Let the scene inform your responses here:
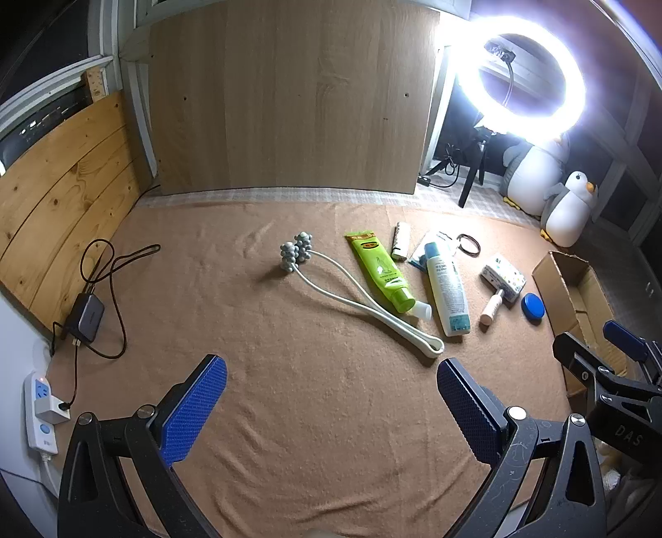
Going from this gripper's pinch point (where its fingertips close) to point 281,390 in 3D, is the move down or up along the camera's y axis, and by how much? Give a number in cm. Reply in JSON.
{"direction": "down", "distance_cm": 7.9}

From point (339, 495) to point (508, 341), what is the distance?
298 millimetres

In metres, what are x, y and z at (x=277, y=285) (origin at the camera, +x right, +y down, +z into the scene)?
(-0.072, 0.003, 0.332)

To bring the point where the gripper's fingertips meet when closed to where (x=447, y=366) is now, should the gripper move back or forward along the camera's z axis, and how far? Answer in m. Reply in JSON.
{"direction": "back", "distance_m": 0.037}

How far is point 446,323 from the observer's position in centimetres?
29.8

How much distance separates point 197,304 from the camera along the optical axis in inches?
11.97

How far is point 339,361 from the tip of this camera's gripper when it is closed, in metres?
0.154

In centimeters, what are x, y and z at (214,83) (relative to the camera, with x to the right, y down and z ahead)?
(-21.3, -36.0, 31.8)

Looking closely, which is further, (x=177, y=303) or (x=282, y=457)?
(x=177, y=303)

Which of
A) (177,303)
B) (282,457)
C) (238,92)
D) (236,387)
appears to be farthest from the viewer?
(238,92)

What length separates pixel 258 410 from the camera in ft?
0.768

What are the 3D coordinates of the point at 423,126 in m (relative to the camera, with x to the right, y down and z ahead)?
(0.173, -0.297, 0.398)

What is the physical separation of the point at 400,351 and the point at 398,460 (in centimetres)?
12.8

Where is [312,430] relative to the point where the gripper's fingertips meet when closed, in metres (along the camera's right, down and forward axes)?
(-0.020, 0.113, 0.096)

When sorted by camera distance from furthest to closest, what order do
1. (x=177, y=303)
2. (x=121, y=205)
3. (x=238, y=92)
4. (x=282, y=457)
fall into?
(x=121, y=205) > (x=238, y=92) > (x=177, y=303) > (x=282, y=457)

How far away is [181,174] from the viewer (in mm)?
432

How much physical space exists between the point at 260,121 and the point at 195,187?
7.82 inches

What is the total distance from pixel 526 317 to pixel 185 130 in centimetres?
69.8

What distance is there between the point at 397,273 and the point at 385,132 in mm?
275

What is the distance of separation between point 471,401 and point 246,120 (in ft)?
1.639

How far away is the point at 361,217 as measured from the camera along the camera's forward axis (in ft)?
1.410

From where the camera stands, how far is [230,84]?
0.326 m

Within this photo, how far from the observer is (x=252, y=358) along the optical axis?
0.270 meters

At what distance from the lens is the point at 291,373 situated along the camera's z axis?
263 millimetres

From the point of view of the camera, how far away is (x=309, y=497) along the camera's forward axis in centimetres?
18.1

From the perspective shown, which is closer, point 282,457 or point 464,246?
point 282,457

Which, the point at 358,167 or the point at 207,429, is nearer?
the point at 207,429
